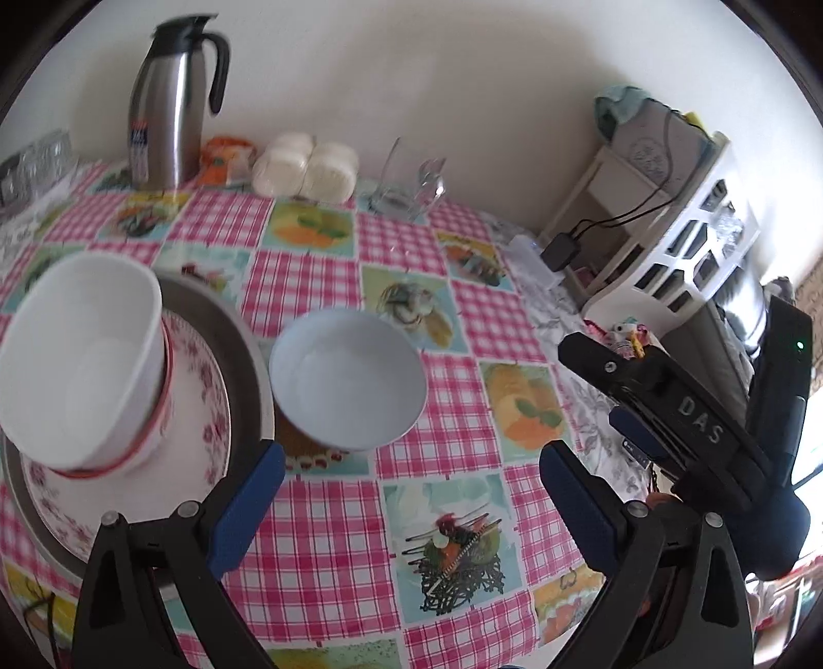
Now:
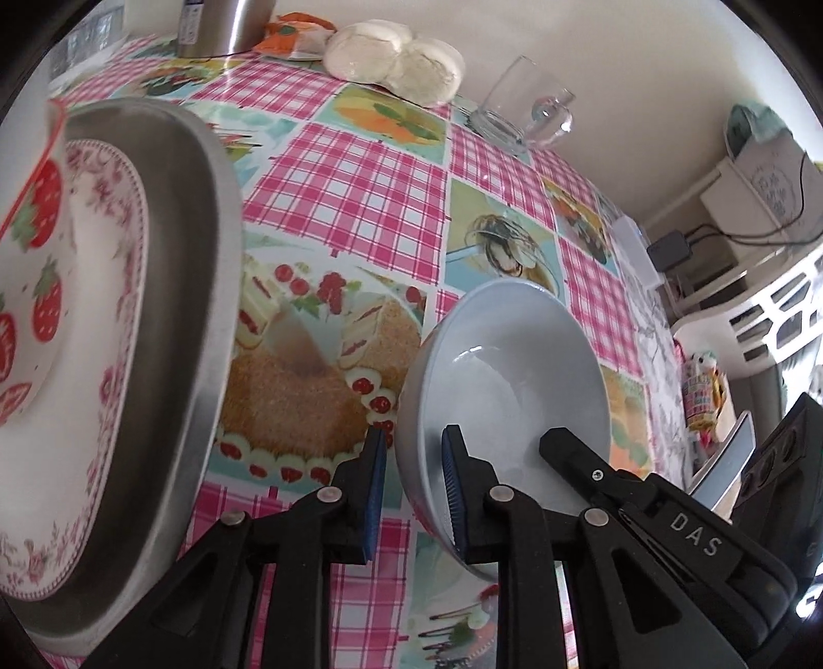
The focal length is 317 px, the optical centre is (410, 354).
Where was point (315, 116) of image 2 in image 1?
[260, 242]
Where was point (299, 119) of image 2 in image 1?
[250, 247]
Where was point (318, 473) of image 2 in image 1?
[320, 462]
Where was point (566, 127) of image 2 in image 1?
[440, 191]
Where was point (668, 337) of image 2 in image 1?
[578, 321]
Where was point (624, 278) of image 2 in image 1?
[520, 289]
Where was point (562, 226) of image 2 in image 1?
[454, 269]
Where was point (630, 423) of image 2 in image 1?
[537, 398]
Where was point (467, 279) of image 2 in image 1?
hidden
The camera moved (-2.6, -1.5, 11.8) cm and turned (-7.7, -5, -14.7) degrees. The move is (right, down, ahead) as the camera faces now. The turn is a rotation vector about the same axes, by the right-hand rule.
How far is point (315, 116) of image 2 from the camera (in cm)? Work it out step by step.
Match in image 1: (260, 242)
Lens distortion: too large to triangulate
Estimated depth ≈ 19.5 cm
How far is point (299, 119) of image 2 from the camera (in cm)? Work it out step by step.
Match in image 1: (250, 247)
Lens distortion: too large to triangulate
Estimated depth ≈ 18.7 cm
